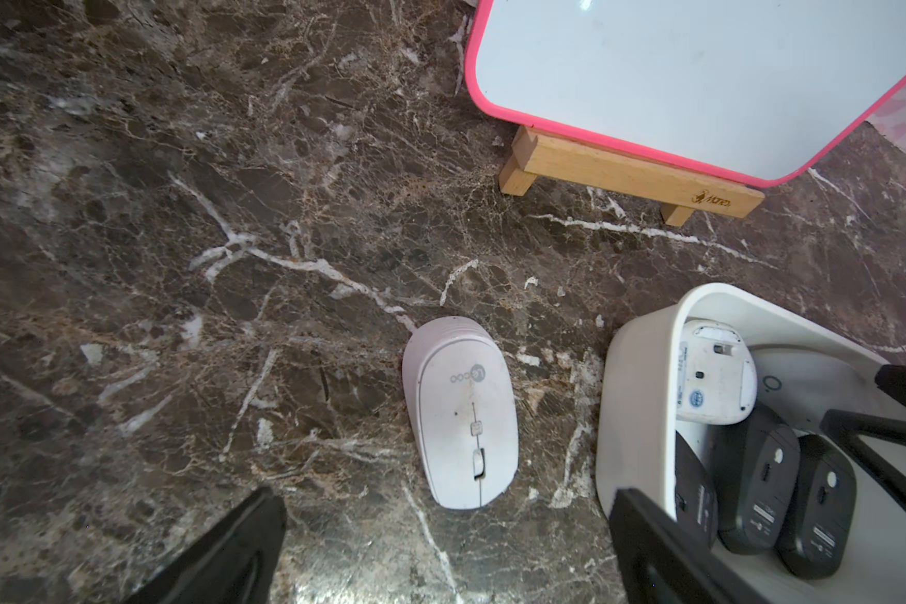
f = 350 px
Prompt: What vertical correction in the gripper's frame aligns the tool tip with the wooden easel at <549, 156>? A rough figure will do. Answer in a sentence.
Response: For the arm to point straight at the wooden easel at <549, 156>, its up/down shift in the tool frame is 7 cm up.

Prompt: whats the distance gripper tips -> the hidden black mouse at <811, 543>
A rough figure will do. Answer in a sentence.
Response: Measured from the fingertips, the hidden black mouse at <811, 543> is 30 cm away.

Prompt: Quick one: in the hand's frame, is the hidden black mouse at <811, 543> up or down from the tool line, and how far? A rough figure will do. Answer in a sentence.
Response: The up/down offset of the hidden black mouse at <811, 543> from the tool axis, in the gripper's own frame, is 15 cm down.

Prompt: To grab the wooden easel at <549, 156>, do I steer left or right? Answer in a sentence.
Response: To center on the wooden easel at <549, 156>, the arm must translate right.

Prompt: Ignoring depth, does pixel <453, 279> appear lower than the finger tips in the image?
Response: No.

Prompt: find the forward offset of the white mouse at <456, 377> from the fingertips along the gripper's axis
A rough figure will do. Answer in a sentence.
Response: Along where the gripper points, the separation between its tips and the white mouse at <456, 377> is 8 cm.

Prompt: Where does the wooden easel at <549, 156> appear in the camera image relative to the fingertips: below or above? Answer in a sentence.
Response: The wooden easel at <549, 156> appears above the fingertips in the camera image.

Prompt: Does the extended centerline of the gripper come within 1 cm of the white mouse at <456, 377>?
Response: no

